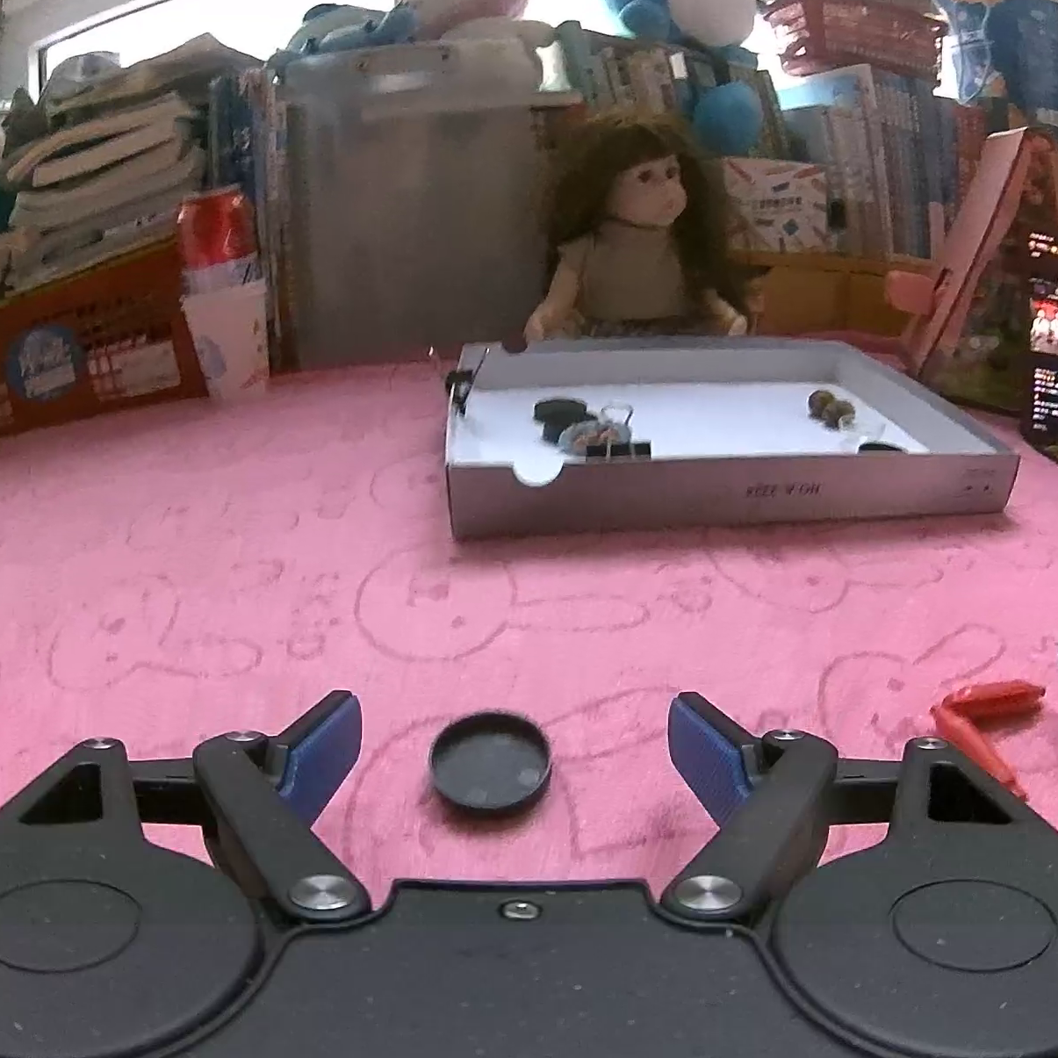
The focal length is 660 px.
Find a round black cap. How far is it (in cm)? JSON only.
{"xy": [490, 761], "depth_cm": 17.4}
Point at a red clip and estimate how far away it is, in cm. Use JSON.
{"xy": [984, 713], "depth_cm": 16.9}
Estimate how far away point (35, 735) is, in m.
0.182
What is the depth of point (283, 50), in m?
0.473
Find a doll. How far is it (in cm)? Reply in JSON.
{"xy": [642, 246], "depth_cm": 48.9}
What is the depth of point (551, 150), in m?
0.519
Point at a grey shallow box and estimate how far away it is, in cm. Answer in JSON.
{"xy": [734, 500], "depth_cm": 28.0}
